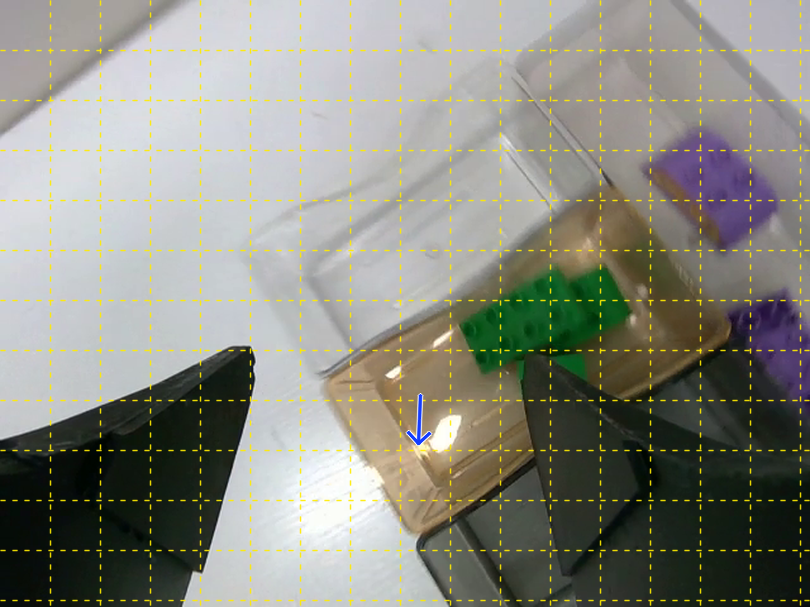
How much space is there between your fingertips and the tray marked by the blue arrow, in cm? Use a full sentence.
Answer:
Measured from the fingertips, the tray marked by the blue arrow is 15.5 centimeters away.
